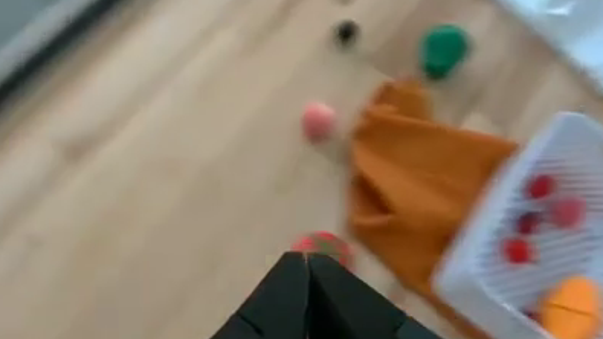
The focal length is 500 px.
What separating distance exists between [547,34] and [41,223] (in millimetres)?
574

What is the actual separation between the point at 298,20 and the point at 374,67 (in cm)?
9.8

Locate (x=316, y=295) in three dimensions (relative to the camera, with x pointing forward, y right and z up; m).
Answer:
(0.086, 0.003, -0.022)

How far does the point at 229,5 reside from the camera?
1.775 ft

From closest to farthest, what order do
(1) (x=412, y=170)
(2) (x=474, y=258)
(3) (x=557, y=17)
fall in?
1. (2) (x=474, y=258)
2. (1) (x=412, y=170)
3. (3) (x=557, y=17)

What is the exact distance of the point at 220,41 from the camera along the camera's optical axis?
20.52 inches

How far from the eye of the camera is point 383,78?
53.9 centimetres

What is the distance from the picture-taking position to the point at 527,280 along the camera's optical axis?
46.8cm

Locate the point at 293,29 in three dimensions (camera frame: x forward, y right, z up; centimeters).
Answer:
(54.3, -0.9, 15.1)

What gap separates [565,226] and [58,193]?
1.589ft

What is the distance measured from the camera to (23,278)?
0.402 metres

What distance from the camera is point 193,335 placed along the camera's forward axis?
40.9 centimetres

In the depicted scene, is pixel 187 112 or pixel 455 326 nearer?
pixel 455 326

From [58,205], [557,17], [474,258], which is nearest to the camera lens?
[474,258]

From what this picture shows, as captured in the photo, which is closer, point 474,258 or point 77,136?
point 474,258

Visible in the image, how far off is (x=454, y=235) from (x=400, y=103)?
5.57 inches

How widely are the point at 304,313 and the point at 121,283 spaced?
38.0 cm

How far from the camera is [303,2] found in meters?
0.559

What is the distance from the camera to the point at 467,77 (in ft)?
1.829

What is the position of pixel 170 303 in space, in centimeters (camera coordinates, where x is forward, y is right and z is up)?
(41.6, -11.4, -11.5)

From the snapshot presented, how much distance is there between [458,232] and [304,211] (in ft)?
0.477

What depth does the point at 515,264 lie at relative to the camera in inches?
18.49

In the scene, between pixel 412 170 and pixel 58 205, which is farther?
pixel 412 170
